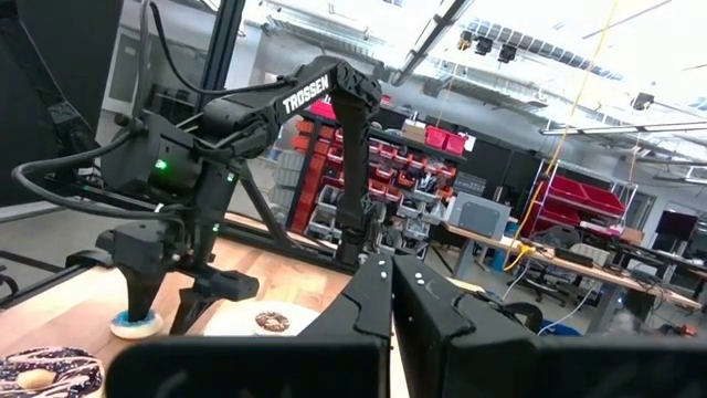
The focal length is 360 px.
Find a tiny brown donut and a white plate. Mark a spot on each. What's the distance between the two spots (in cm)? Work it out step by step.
Tiny brown donut: pixel (271, 320), depth: about 46.4 cm
White plate: pixel (232, 322), depth: about 44.3 cm
Gap in the image plane: about 4.4 cm
Depth gap = 46.4 - 44.3 = 2.1 cm
Total distance = sqrt(gap in the image plane^2 + depth gap^2) = sqrt(4.4^2 + 2.1^2) = 4.9 cm
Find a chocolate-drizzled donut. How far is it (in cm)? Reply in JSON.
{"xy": [57, 372], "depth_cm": 28.1}
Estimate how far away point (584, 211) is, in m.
3.57
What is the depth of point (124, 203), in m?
0.74
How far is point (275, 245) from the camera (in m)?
0.76
